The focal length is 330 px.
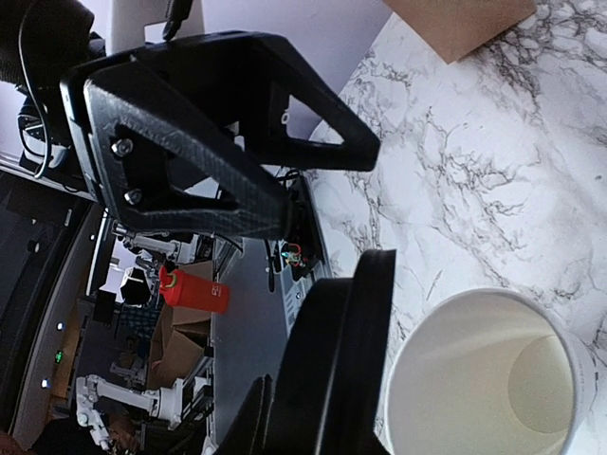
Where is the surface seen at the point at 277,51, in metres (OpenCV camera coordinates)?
(-0.008, -0.076, 0.130)

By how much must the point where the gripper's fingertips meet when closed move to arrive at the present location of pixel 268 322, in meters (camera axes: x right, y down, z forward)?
(-0.046, 0.113, 0.439)

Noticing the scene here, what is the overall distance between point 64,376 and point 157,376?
4.163 m

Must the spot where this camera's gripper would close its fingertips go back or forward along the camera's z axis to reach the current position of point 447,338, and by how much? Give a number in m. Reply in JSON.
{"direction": "forward", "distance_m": 0.042}

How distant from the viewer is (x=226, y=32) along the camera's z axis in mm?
144

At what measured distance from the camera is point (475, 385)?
0.152 metres

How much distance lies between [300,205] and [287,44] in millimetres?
394

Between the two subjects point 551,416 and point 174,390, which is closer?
point 551,416

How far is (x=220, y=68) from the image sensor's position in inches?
5.22

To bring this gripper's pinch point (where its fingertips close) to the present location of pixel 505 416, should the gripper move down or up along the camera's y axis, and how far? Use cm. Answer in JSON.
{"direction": "down", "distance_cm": 6.8}

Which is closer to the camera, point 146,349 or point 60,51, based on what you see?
point 60,51

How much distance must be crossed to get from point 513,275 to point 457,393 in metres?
0.100

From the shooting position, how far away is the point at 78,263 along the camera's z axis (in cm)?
411.1

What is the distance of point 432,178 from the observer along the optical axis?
0.975 feet

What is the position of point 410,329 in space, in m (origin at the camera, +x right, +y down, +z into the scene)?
(0.101, 0.092, 0.268)

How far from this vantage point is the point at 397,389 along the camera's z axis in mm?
133

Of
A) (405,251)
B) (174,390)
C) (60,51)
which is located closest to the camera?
(60,51)

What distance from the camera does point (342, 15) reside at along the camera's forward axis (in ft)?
1.625

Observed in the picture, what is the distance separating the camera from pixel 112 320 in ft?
9.547

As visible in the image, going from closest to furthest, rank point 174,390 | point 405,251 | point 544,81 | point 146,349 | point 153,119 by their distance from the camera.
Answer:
point 153,119, point 544,81, point 405,251, point 174,390, point 146,349

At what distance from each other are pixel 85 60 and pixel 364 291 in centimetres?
18.8

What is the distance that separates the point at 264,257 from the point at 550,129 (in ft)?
1.766

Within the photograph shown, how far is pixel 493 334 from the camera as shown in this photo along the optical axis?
142 mm

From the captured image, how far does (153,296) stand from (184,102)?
384.9cm

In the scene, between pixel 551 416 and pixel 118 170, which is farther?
pixel 551 416

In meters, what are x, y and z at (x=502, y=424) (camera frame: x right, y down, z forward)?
(0.124, 0.120, 0.144)

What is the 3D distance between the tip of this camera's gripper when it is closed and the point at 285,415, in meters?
0.042
